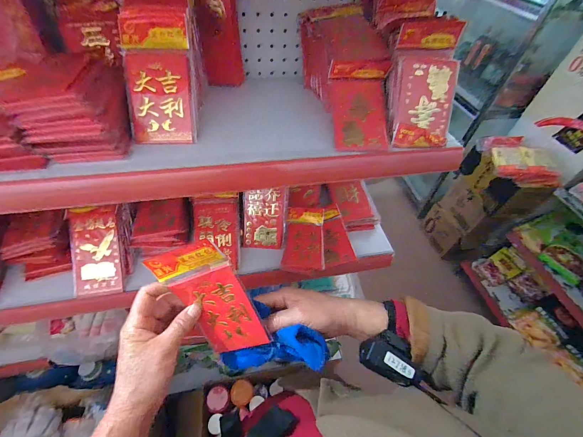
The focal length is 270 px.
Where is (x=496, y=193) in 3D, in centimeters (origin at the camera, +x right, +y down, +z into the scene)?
(93.2, -11.4, 123.4)

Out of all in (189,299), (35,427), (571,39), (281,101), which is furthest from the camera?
(571,39)

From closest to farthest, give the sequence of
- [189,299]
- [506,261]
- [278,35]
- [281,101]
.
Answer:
1. [189,299]
2. [278,35]
3. [281,101]
4. [506,261]

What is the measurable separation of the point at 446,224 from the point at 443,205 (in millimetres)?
117

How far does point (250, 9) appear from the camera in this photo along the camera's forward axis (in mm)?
467

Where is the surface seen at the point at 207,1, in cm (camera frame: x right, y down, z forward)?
(-13.1, -33.8, 42.2)

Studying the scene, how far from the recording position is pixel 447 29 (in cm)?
37.2

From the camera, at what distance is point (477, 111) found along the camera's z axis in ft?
4.334

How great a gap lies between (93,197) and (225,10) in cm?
35.6

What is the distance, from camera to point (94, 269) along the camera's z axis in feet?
1.752

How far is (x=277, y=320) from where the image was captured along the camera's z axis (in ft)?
1.096

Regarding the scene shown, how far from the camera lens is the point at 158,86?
1.206ft

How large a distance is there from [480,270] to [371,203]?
3.794ft

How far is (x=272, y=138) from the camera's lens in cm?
63.6

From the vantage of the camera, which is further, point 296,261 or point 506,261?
point 506,261

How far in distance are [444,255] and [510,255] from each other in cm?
35.4

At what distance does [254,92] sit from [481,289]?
153.8 cm

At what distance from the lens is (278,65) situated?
544mm

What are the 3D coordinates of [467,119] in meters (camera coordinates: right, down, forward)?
(0.894, -0.506, 1.380)

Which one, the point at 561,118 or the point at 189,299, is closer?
the point at 189,299

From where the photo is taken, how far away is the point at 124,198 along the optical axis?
1.393 ft

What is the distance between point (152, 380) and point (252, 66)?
535 millimetres

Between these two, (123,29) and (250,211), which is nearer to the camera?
(123,29)
